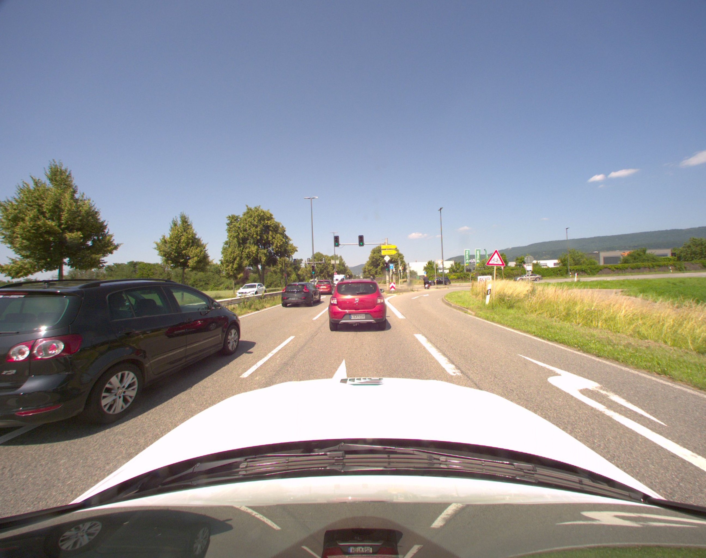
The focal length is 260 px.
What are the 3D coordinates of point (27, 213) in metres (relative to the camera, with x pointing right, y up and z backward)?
(-20.79, 3.95, -16.60)

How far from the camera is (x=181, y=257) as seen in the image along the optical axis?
30.1m

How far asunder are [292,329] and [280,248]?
4704cm

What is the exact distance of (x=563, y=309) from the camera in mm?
9181

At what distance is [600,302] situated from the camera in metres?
8.74

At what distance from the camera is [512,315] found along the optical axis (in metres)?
9.58

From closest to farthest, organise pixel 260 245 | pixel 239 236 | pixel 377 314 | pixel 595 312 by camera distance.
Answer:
pixel 377 314 → pixel 595 312 → pixel 239 236 → pixel 260 245

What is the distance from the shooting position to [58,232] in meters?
17.6

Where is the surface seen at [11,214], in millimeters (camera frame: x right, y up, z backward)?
(-21985, 3923, -16759)

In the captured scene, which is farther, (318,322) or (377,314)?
(318,322)

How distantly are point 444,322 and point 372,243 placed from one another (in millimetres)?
25692

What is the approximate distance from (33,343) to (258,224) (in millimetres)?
51215

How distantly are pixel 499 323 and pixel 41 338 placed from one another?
31.7 ft

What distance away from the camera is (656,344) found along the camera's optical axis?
569 centimetres

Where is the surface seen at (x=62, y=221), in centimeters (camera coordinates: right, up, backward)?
(-2003, 374, -1791)

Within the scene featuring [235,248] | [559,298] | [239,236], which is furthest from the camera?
[239,236]

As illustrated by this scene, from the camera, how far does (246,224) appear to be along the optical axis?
49422mm

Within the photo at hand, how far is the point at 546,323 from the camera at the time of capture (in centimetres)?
772

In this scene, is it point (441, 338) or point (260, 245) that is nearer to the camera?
point (441, 338)

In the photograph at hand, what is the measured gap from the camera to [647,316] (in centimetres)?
710

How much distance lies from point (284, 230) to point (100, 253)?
36398 millimetres

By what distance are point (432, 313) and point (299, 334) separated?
606 centimetres

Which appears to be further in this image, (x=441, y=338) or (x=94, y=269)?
(x=94, y=269)
